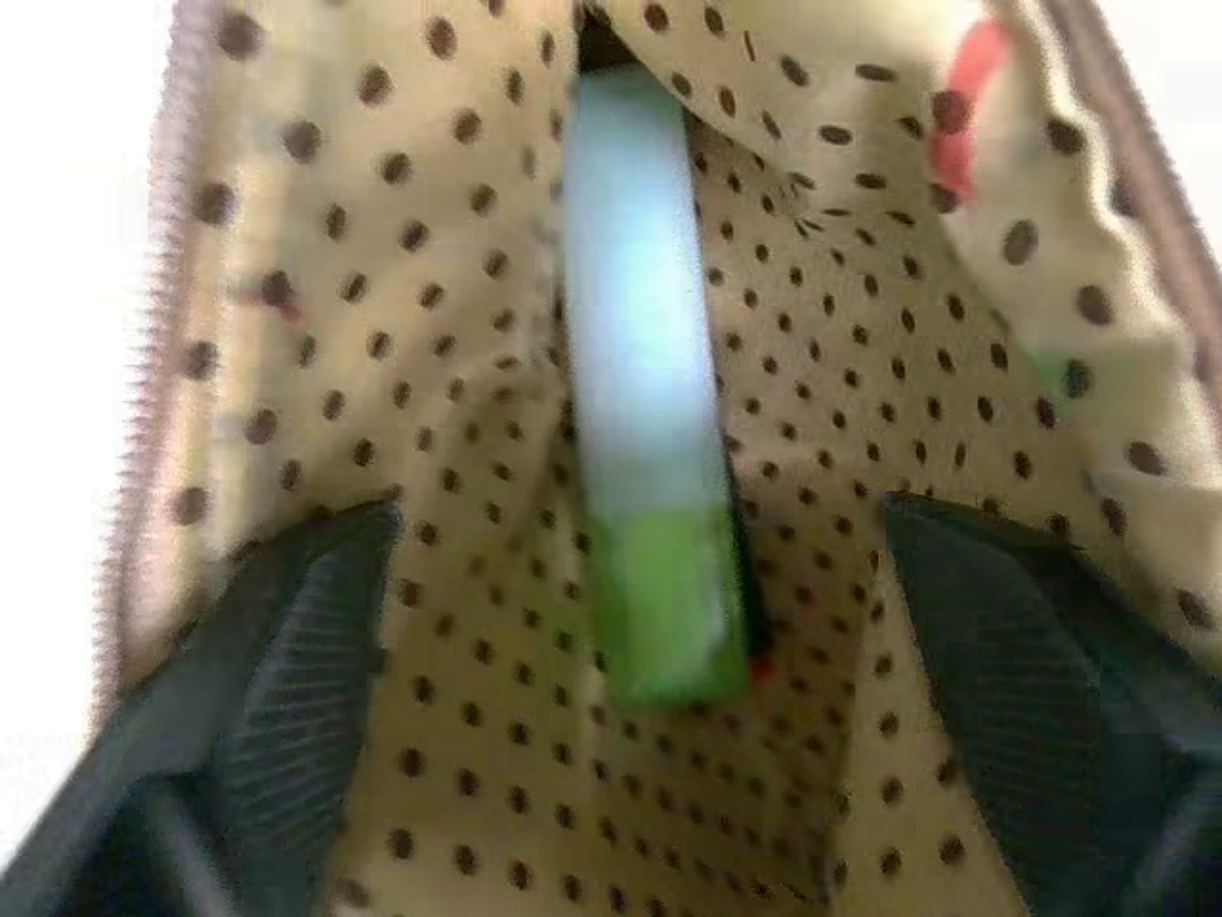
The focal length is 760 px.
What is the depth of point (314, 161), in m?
0.069
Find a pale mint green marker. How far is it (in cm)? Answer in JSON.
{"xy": [650, 495], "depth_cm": 13.3}
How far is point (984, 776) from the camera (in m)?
0.079
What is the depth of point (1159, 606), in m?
0.069
